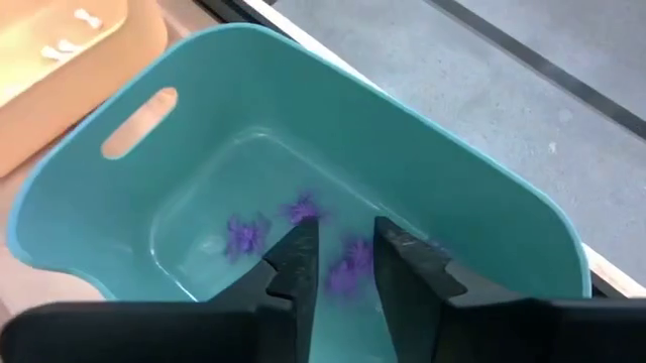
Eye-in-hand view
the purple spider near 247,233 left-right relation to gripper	left
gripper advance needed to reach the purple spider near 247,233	80 mm
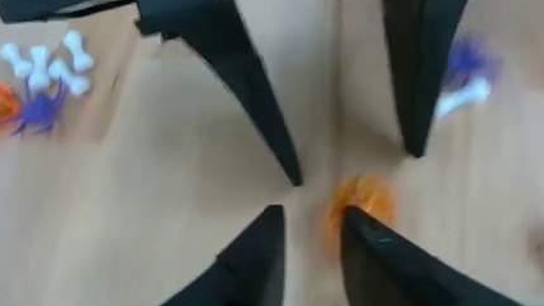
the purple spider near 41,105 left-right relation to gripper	left
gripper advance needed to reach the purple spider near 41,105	93 mm
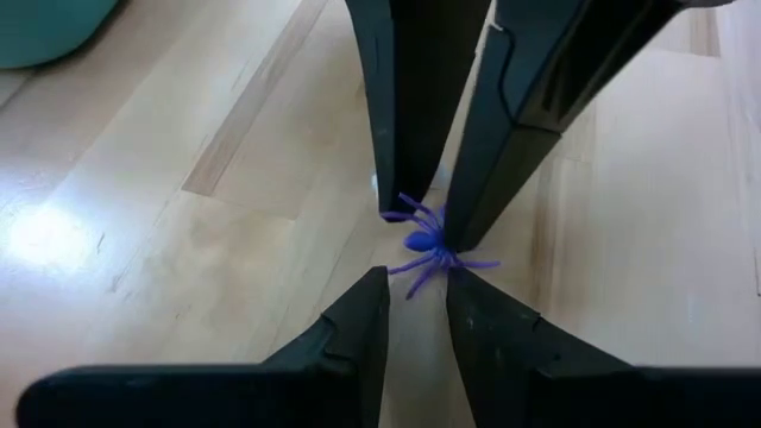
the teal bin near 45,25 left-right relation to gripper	left
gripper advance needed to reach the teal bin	66 mm
